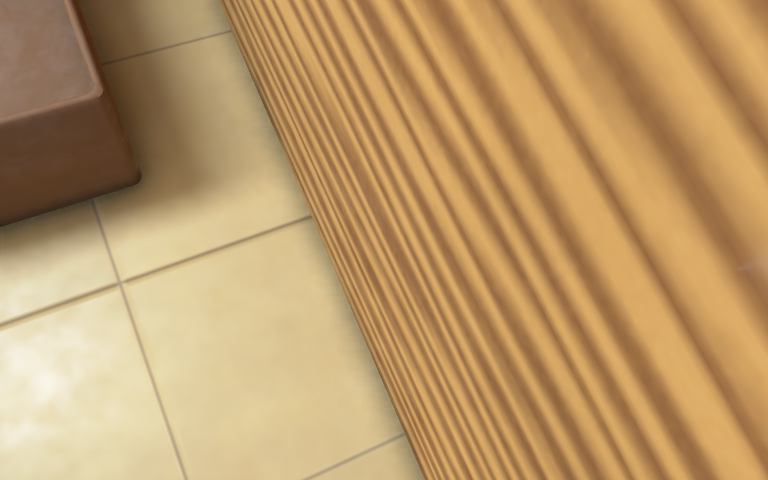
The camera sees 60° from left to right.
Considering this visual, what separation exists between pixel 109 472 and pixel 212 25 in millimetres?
682

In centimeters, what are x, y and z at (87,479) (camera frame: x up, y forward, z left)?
(-29.7, 82.1, 36.7)

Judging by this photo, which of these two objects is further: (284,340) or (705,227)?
(284,340)

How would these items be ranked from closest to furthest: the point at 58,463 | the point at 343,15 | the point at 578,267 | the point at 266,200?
the point at 578,267
the point at 343,15
the point at 58,463
the point at 266,200

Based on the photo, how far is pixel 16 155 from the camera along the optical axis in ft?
2.528

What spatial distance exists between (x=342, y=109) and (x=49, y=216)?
0.517 m

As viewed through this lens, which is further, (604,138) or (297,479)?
(297,479)

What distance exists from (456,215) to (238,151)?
604 mm

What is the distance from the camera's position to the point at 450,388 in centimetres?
63.2

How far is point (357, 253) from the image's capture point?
2.601 ft

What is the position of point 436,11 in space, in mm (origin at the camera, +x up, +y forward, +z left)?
(136, 394, -31)

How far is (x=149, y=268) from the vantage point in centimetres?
92.1

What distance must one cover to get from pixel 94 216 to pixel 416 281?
54.6cm

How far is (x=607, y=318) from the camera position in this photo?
338 mm

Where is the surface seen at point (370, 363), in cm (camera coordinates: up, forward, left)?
(-17.2, 92.4, 1.9)

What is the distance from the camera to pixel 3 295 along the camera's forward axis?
0.879 meters

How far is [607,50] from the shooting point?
0.269 metres

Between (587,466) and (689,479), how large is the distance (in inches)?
4.06

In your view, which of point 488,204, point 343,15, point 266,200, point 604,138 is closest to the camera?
point 604,138

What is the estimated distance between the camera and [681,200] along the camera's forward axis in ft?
0.852

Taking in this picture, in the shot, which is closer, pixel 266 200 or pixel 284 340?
pixel 284 340

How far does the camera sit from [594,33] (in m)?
0.273

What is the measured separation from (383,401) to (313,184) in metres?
0.311
